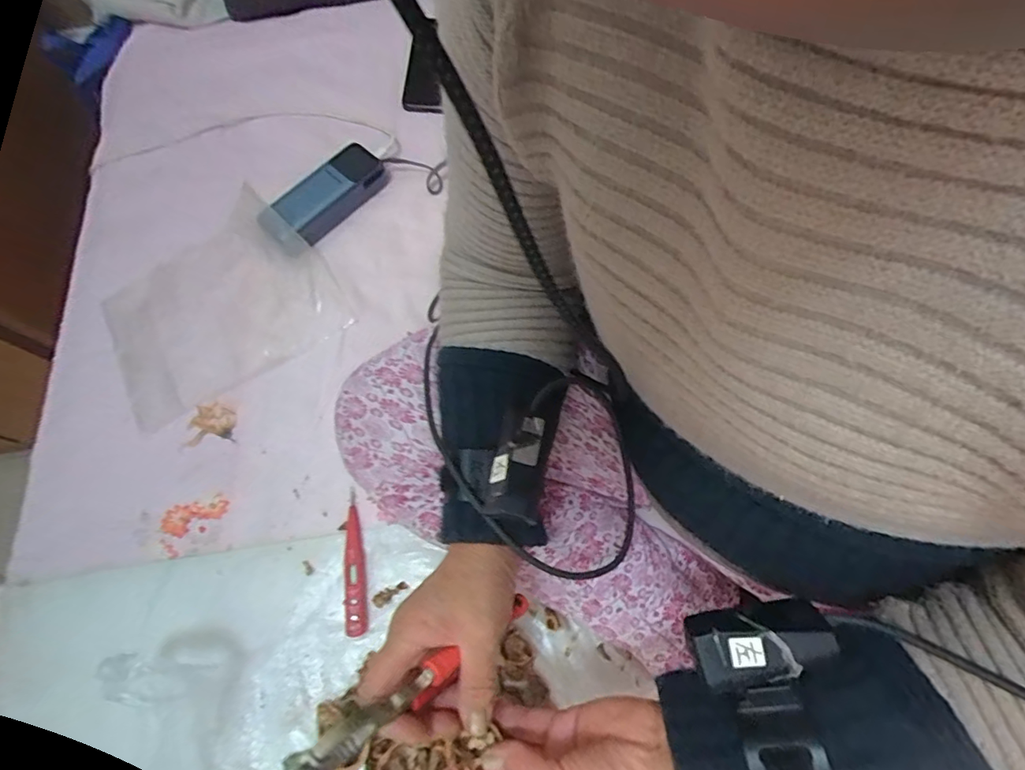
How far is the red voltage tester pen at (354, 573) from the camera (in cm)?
48.3
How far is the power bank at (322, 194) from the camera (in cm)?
61.1
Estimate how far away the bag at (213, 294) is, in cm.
57.1
